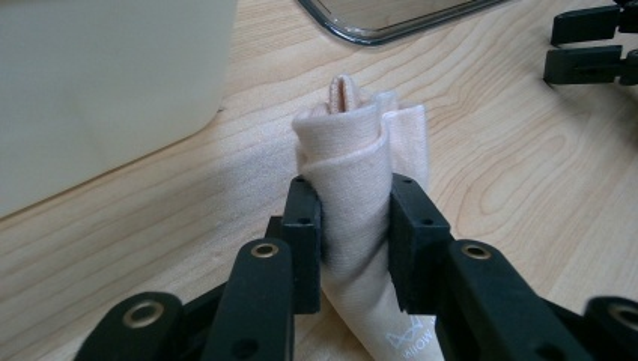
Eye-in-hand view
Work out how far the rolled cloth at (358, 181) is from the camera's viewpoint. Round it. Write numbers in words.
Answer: Eight centimetres
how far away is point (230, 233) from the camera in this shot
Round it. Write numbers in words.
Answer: Twelve centimetres
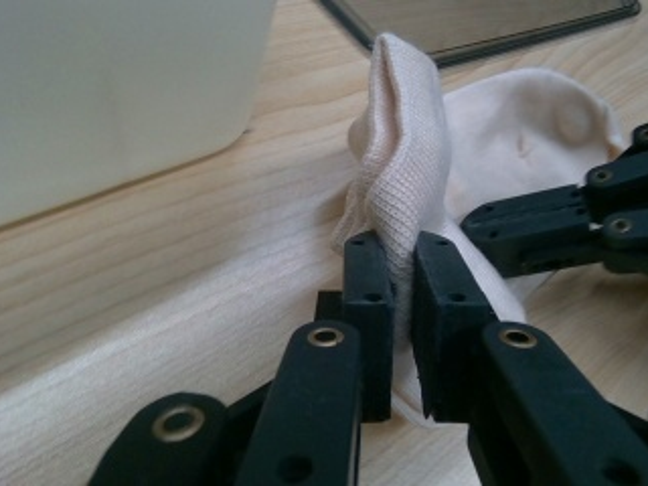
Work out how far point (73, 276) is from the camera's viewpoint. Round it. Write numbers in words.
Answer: Twelve centimetres
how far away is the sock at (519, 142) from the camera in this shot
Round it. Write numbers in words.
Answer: Nineteen centimetres
